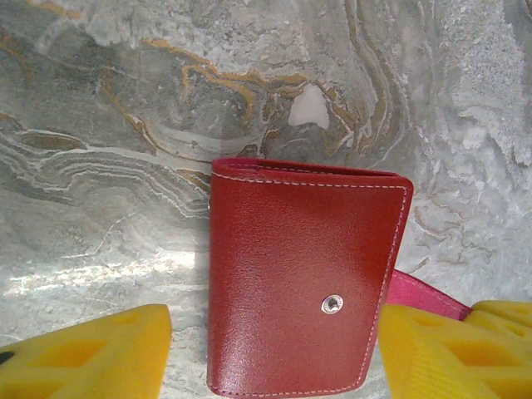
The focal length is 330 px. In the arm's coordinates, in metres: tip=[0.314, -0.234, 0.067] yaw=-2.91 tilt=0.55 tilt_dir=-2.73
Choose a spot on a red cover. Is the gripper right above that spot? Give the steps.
Red cover: at (303, 233)
Where the gripper would land: (230, 271)
Offset right in the image ≈ 0.025 m
Offset up in the image ≈ 0.014 m
Image right, in the arm's axes = (cos(yaw), sin(yaw)) = (cos(-2.91), sin(-2.91)) = (-0.973, -0.230)
Image up, in the arm's axes = (-sin(yaw), cos(yaw)) = (0.230, -0.973)
Move = offset right × image right + offset up × image up = 0.025 × (-0.973, -0.230) + 0.014 × (0.230, -0.973) = (-0.021, -0.019) m
Goal = tip + move = (0.314, -0.234) + (-0.021, -0.019) = (0.293, -0.253) m
Length of the move = √((-0.021)² + (-0.019)²) = 0.028 m
Lined up (within 0.02 m)? 0.028 ≥ 0.02, so no
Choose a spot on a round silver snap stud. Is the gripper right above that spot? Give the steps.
Round silver snap stud: at (333, 302)
Where the gripper would land: (230, 271)
Offset right in the image ≈ 0.038 m
Offset up in the image ≈ -0.020 m
Image right, in the arm's axes = (cos(yaw), sin(yaw)) = (cos(-2.91), sin(-2.91)) = (-0.973, -0.230)
Image up, in the arm's axes = (-sin(yaw), cos(yaw)) = (0.230, -0.973)
Move = offset right × image right + offset up × image up = 0.038 × (-0.973, -0.230) + (-0.020) × (0.230, -0.973) = (-0.042, 0.011) m
Goal = tip + move = (0.314, -0.234) + (-0.042, 0.011) = (0.272, -0.223) m
Length of the move = √((-0.042)² + 0.011²) = 0.043 m
Lined up (within 0.02 m)? 0.043 ≥ 0.02, so no
